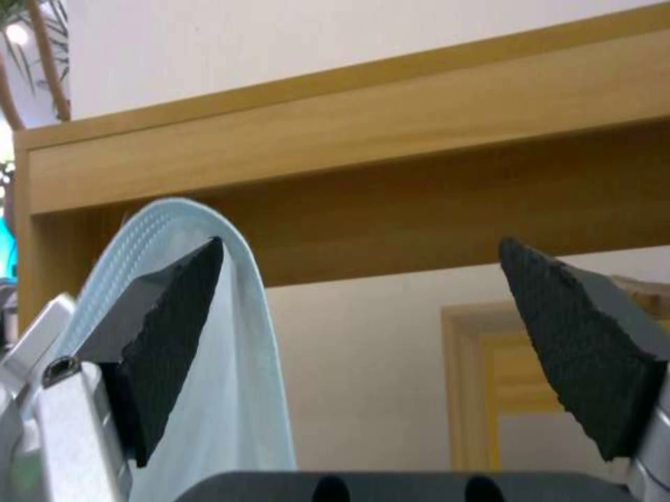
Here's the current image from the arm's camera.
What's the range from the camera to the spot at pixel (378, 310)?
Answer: 101.1 cm
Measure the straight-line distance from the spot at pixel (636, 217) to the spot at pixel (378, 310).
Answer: 61.3 cm
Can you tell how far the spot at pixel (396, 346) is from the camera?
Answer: 100.3 cm
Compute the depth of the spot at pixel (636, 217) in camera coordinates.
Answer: 66.8 cm
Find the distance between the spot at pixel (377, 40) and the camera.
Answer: 105.6 cm
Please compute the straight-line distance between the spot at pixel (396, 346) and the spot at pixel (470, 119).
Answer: 68.7 cm
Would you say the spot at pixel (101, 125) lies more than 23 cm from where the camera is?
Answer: Yes
